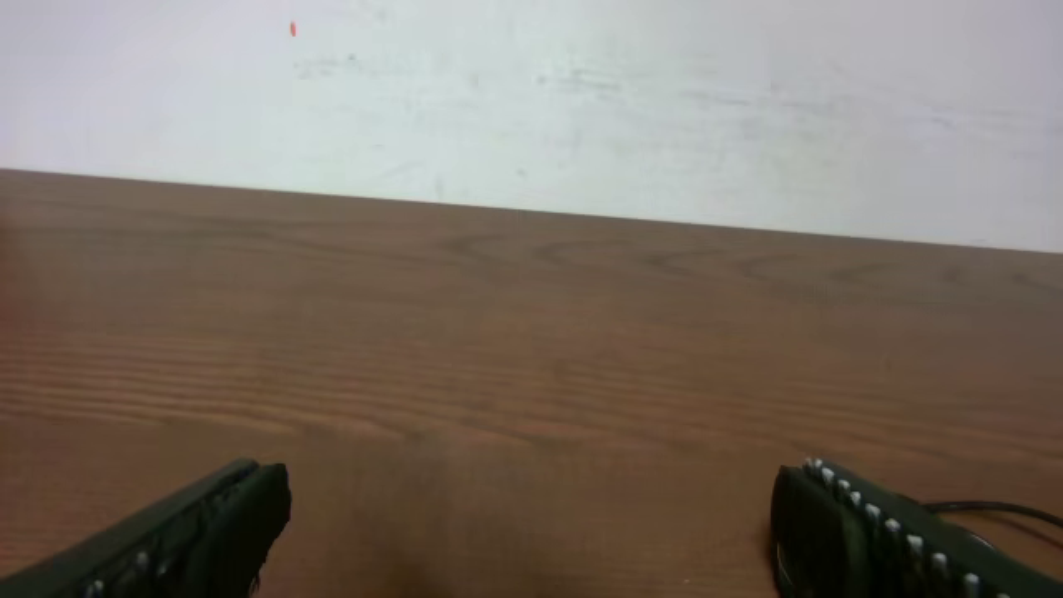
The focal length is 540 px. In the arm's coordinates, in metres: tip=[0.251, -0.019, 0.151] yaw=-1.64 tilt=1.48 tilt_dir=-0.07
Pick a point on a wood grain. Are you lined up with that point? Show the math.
Wood grain: pixel (533, 384)
Where the gripper would land if it went straight down: below the picture
Gap right in the picture ~ 0.015 m
Gap up in the picture ~ 0.221 m
Picture right, in the arm's axes = (cos(yaw), sin(yaw)) = (cos(-1.64), sin(-1.64)) = (-0.069, -0.998)
Picture up, in the arm's axes = (-sin(yaw), cos(yaw)) = (0.998, -0.069)
Move = gap right * picture right + gap up * picture up = 0.015 * (-0.069, -0.998) + 0.221 * (0.998, -0.069) = (0.220, -0.030) m
Goal = tip + move = (0.251, -0.019) + (0.220, -0.030) = (0.471, -0.049) m
Length of the move = sqrt(0.220**2 + (-0.030)**2) = 0.222 m
Lined up (within 0.02 m)? 0.222 >= 0.02, so no
